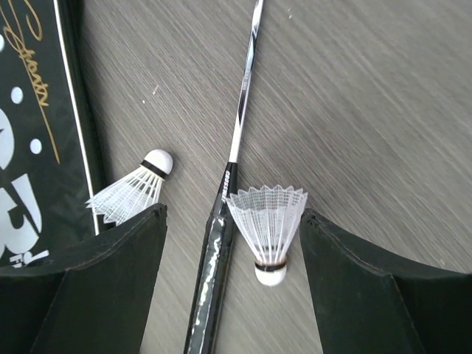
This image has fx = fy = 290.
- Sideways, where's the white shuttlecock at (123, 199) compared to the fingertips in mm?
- 94 millimeters to the left
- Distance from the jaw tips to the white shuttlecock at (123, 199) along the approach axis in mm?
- 60 millimeters
